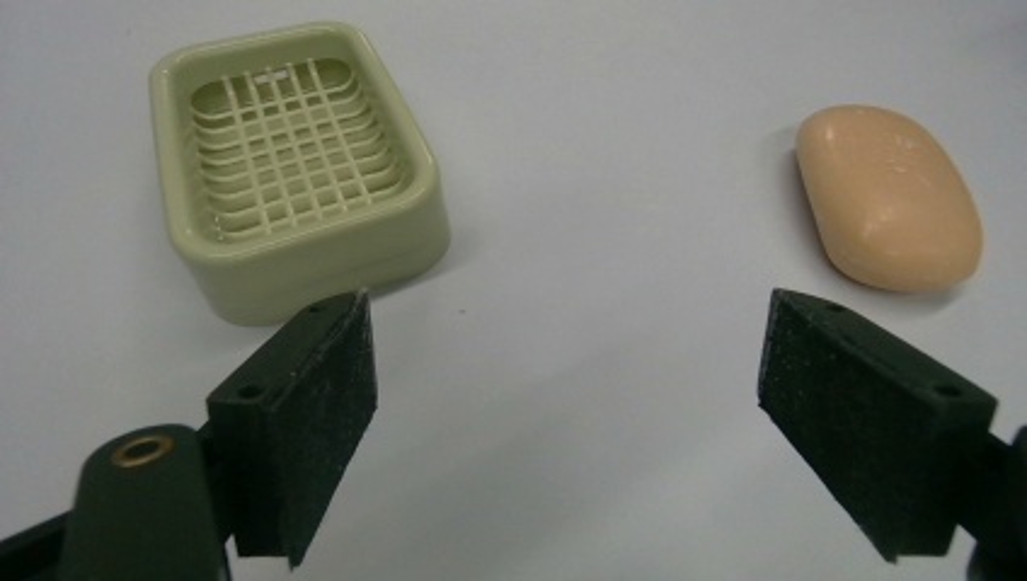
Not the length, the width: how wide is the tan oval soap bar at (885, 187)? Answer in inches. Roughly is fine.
roughly 2 inches
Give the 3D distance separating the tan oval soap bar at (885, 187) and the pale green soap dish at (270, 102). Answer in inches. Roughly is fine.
roughly 9 inches
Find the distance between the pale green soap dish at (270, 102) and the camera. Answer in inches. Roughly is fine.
roughly 8 inches
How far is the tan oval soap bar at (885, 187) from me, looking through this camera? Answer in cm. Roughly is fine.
roughly 19 centimeters
